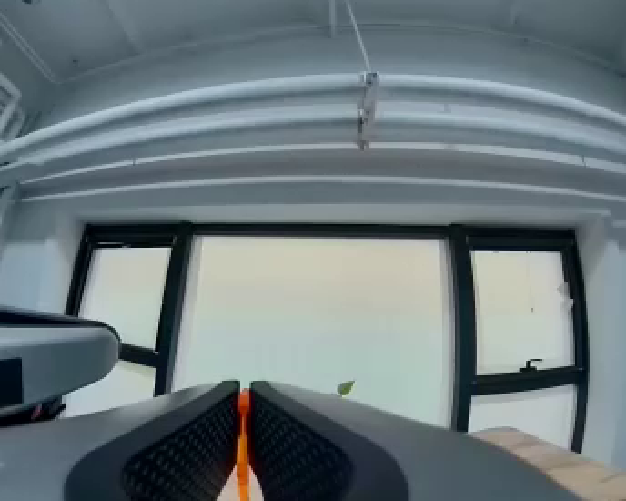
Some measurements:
Question: I'd like to know the distance between the spot at pixel <499, 379> and the spot at pixel <50, 119>. Report lengths in metres. Return JSON.
Answer: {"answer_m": 3.78}

Question: Say the depth of the spot at pixel <437, 230>. Report lengths in metres. Return JSON.
Answer: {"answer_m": 1.61}

Question: From where the camera is, is the spot at pixel <50, 119> the more distant one compared to the spot at pixel <481, 206>? Return JSON.
Answer: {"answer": true}

Question: Compute the norm of the vector from the spot at pixel <437, 230> to the spot at pixel <434, 301>. Report lengths in metres. Return JSON.
Answer: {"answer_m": 0.41}

Question: In the actual world, the spot at pixel <421, 226> is how far from the spot at pixel <481, 206> in metres? Return JSON.
Answer: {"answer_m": 0.36}

Question: Camera distance of the spot at pixel <434, 301> in metres? Return JSON.
Answer: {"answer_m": 1.54}

